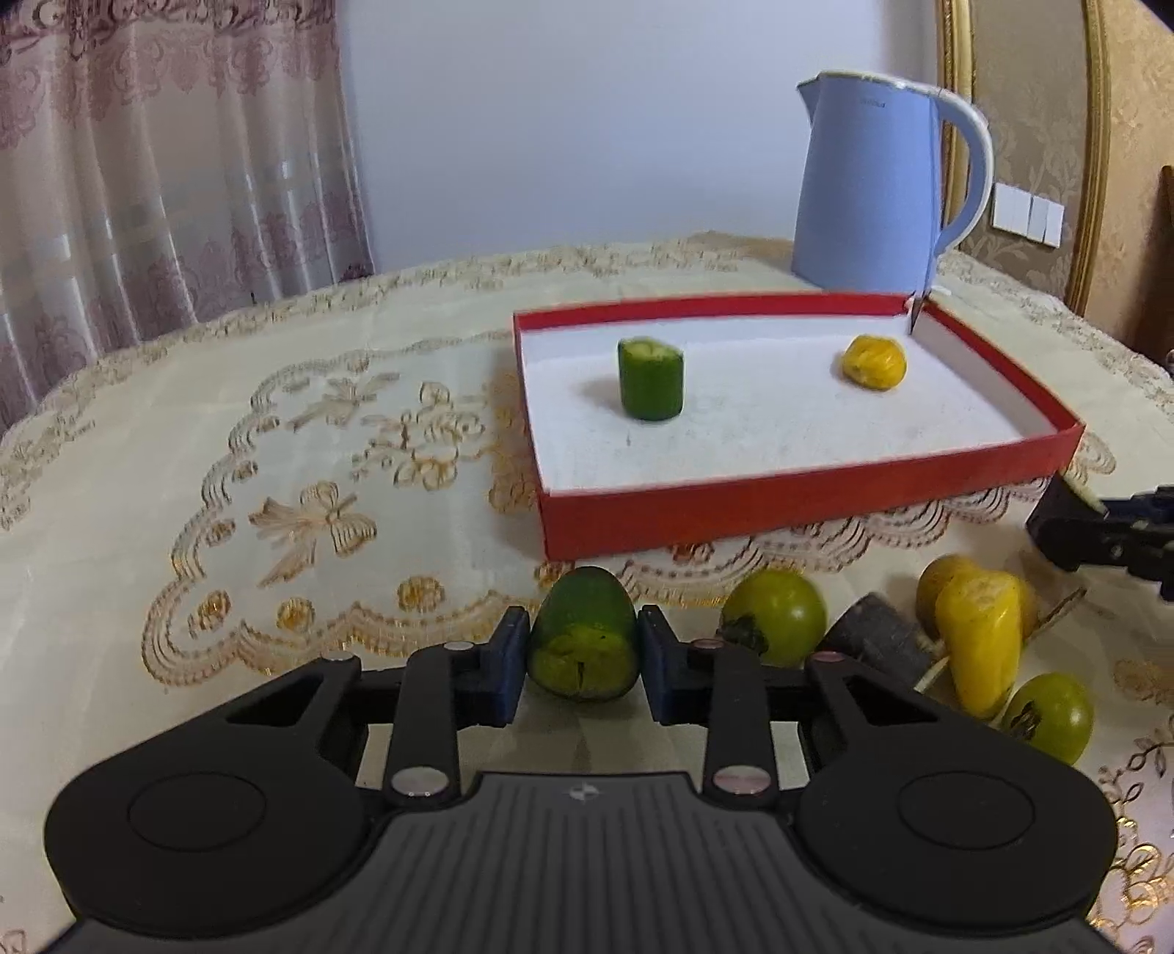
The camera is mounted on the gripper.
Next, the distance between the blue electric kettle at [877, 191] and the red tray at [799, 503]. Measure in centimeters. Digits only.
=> 38.8
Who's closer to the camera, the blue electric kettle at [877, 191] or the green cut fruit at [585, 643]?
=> green cut fruit
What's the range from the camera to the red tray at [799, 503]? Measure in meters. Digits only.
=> 0.207
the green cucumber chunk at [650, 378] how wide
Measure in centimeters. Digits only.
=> 3.3
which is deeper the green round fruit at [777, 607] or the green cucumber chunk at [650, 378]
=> green cucumber chunk
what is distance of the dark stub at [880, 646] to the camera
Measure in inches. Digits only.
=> 5.3
